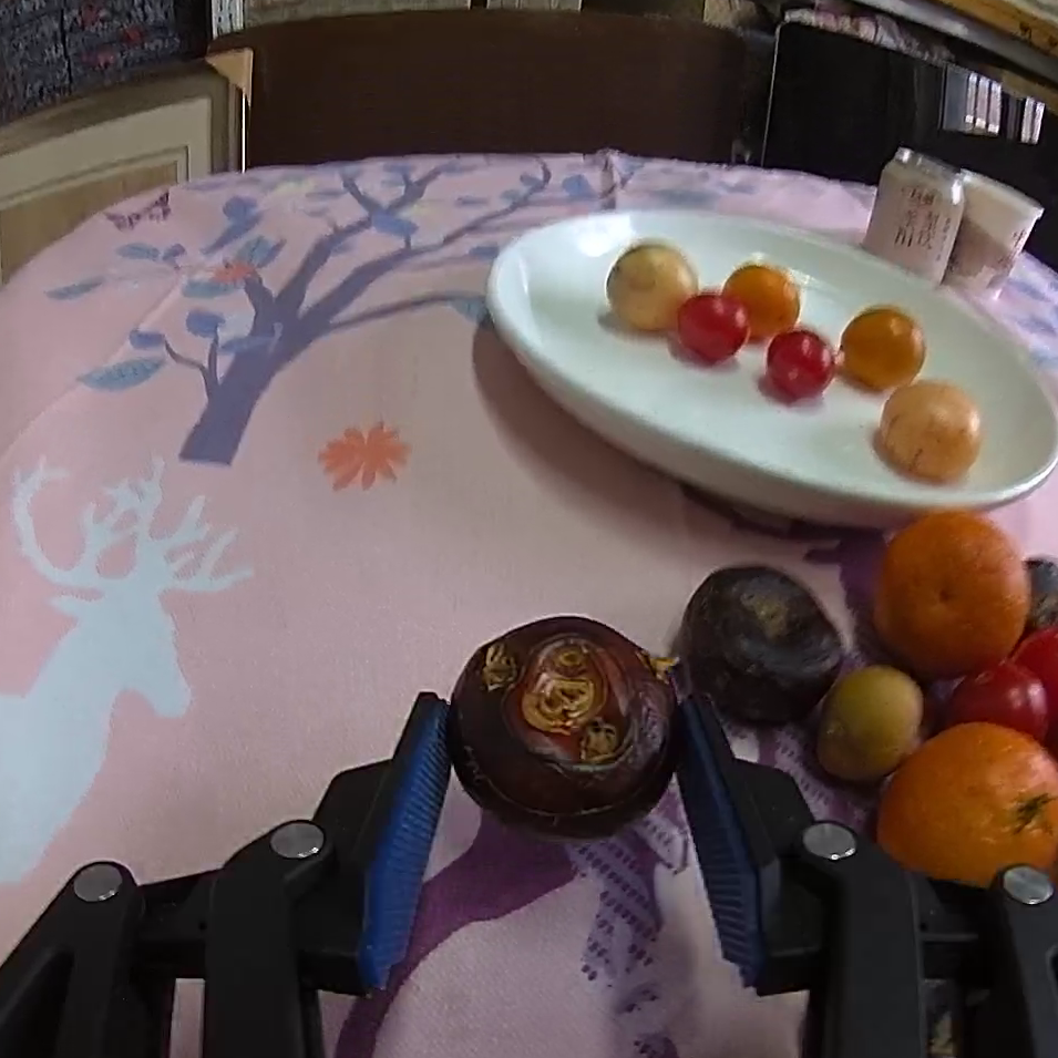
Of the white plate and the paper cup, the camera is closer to the white plate.
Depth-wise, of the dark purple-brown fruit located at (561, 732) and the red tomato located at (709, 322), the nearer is the dark purple-brown fruit.
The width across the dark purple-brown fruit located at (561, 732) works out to 0.037 metres.
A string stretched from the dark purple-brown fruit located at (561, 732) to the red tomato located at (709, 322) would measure 0.208 metres.
